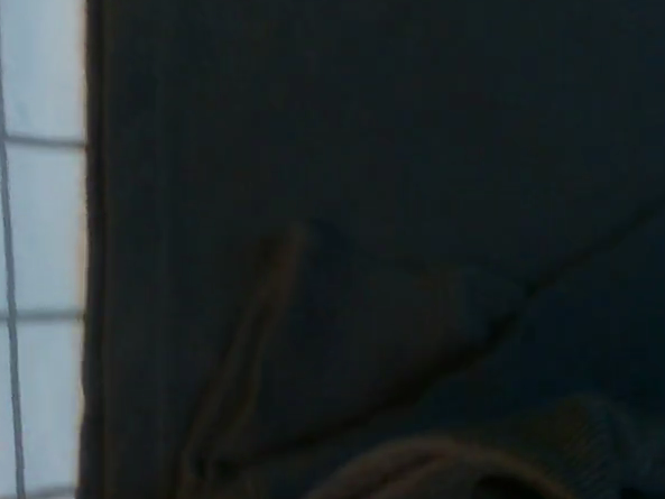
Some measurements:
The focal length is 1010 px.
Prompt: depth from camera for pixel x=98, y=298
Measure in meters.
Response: Approx. 0.239 m.

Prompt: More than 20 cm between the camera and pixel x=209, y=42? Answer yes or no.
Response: Yes.

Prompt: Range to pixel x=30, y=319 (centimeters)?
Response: Approx. 23.1 cm.

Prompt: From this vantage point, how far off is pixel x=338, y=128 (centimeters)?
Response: Approx. 27.6 cm.

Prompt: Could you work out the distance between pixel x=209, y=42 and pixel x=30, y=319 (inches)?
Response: Approx. 3.4 in.

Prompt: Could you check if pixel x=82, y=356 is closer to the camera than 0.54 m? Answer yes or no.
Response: Yes.

